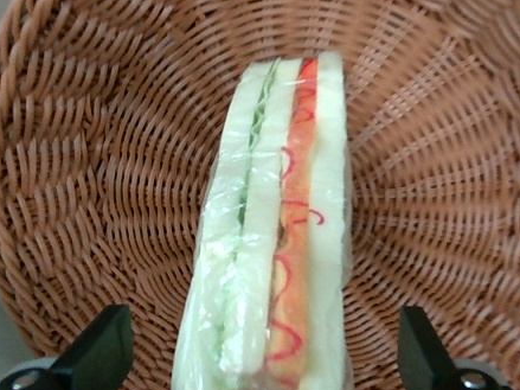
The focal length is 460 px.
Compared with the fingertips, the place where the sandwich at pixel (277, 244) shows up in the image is higher.
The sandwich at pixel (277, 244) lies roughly 0.028 meters from the fingertips.
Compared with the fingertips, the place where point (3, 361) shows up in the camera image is lower.
